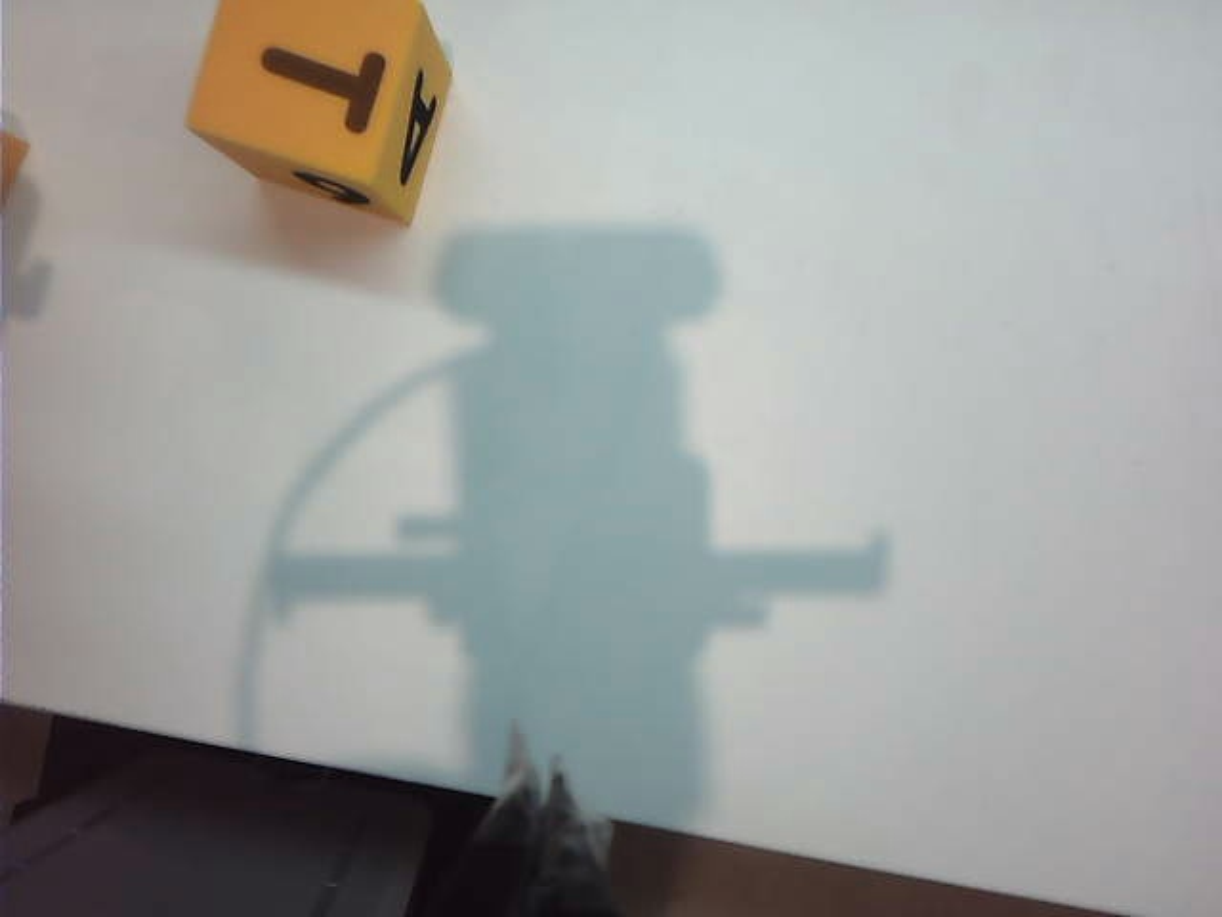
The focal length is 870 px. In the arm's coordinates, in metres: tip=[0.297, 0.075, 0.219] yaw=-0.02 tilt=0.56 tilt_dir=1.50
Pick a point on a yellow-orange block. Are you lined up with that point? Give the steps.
Yellow-orange block: at (319, 94)
Where the gripper would land: (583, 570)
Gap right in the picture ≈ -0.070 m
Gap up in the picture ≈ 0.131 m
Picture right, in the arm's axes = (cos(yaw), sin(yaw)) = (cos(-0.02), sin(-0.02)) = (1.000, -0.020)
Picture up, in the arm's axes = (-sin(yaw), cos(yaw)) = (0.020, 1.000)
Move = gap right × picture right + gap up × picture up = -0.070 × (1.000, -0.020) + 0.131 × (0.020, 1.000) = (-0.067, 0.132) m
Goal = tip + move = (0.297, 0.075) + (-0.067, 0.132) = (0.230, 0.207) m
Distance to move = √((-0.067)² + 0.132²) = 0.148 m
Lined up (within 0.02 m)? 0.148 ≥ 0.02, so no
